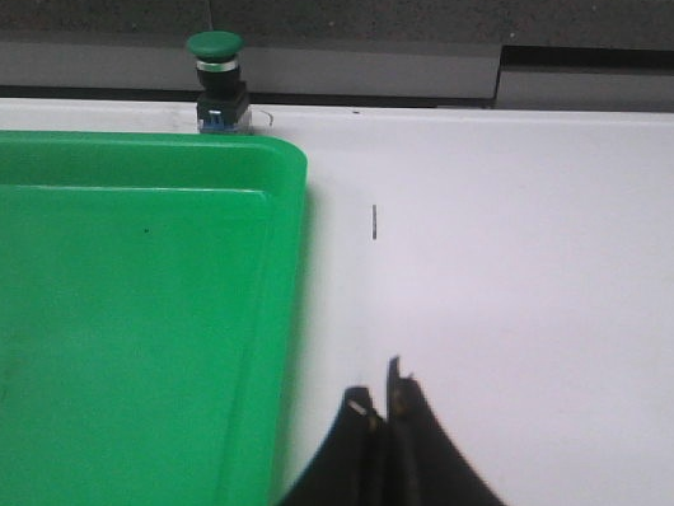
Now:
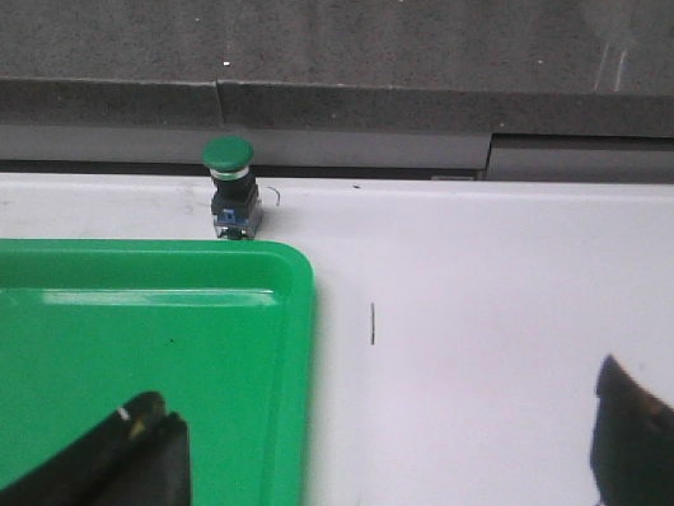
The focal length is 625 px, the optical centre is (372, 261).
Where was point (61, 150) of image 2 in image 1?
[39, 71]
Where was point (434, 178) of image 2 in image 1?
[440, 107]
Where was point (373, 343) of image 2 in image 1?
[374, 238]
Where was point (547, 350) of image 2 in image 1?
[572, 245]
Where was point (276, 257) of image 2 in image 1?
[266, 149]
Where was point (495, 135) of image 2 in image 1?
[504, 50]
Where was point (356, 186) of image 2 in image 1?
[356, 112]
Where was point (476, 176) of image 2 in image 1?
[484, 105]
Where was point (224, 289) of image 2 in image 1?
[207, 188]
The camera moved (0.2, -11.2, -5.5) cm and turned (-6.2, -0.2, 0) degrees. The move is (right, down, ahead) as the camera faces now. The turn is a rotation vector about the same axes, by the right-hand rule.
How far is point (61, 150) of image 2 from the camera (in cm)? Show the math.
Same point in image 1: (39, 71)
Lens distortion: small
With the camera's turn undone = (39, 71) rotated by (6.2, 0.2, 0) degrees = (28, -5)
Disparity in y = -5 − 150 = -155 px
Pixels from centre = -5 − 261 = -266 px
Depth = (focal length × move down − pixels from centre × move ahead) ÷ disparity = (625 × (-11.2) − (-266) × (-5.5)) ÷ (-155) = (-7000 − 1463) ÷ (-155) = -8463 ÷ (-155) = 54.6 cm
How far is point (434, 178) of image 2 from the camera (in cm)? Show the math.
Same point in image 1: (440, 107)
Lens distortion: small
With the camera's turn undone = (440, 107) rotated by (6.2, 0.2, 0) degrees = (445, 33)
Disparity in y = 33 − 178 = -145 px
Pixels from centre = 33 − 261 = -228 px
Depth = (focal length × move down − pixels from centre × move ahead) ÷ disparity = (625 × (-11.2) − (-228) × (-5.5)) ÷ (-145) = (-7000 − 1254) ÷ (-145) = -8254 ÷ (-145) = 56.9 cm
